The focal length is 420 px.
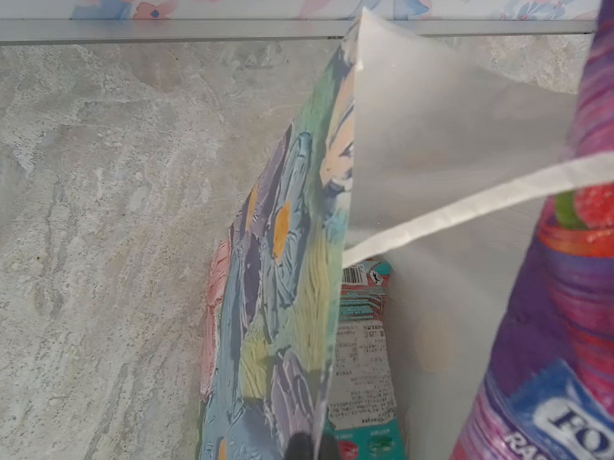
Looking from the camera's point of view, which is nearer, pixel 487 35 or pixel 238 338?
pixel 238 338

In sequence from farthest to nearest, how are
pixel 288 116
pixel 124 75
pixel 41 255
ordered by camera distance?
pixel 288 116, pixel 124 75, pixel 41 255

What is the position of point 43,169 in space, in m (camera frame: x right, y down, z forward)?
(-0.206, -0.045, 0.335)

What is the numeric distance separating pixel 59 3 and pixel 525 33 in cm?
59.9

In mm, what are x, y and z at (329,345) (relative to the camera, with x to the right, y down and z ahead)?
(5, 23, 90)

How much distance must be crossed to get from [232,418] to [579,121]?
15.0 centimetres

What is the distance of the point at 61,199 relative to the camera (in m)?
0.332

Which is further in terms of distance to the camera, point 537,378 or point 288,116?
point 288,116

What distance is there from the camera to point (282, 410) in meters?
0.111

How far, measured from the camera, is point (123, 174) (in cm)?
35.3

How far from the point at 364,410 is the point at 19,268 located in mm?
260

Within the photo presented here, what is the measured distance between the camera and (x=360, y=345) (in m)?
0.294

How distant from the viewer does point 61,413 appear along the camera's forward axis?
0.294m

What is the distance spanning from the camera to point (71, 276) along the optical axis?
0.319m

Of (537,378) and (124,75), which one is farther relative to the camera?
(124,75)

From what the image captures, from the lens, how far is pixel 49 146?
0.341 metres

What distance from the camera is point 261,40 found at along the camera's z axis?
0.441m

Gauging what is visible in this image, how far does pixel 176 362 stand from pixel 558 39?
2.208ft

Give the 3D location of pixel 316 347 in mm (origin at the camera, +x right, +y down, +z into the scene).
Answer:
(2, 24, 95)

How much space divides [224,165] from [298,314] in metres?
0.295

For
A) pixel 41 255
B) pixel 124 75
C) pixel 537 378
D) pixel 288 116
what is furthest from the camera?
pixel 288 116

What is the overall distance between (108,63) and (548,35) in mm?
609

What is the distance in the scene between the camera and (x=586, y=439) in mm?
85
